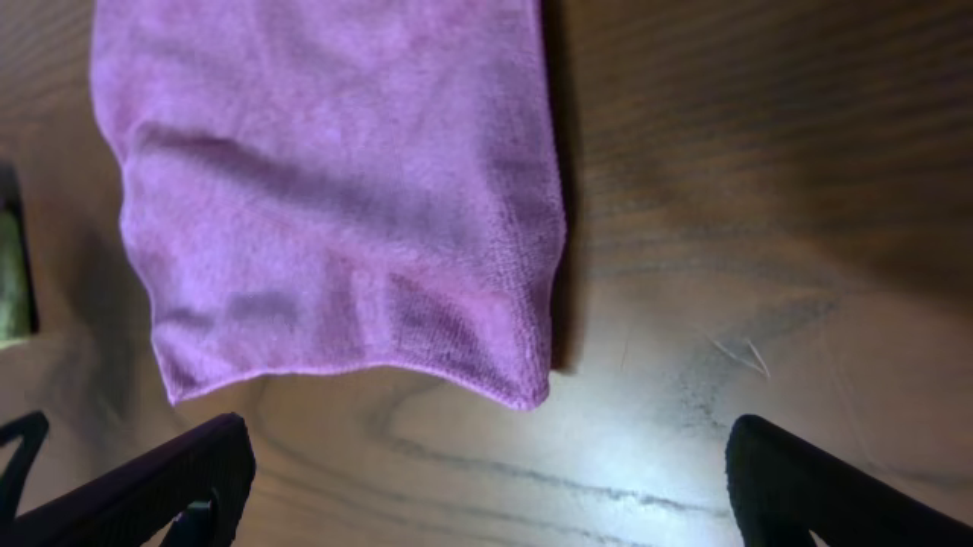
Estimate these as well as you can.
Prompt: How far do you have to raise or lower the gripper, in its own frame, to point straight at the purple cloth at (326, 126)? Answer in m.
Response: 0.039m up

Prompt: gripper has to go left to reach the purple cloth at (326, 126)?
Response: yes

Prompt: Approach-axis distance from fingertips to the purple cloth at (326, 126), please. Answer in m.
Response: 0.154m

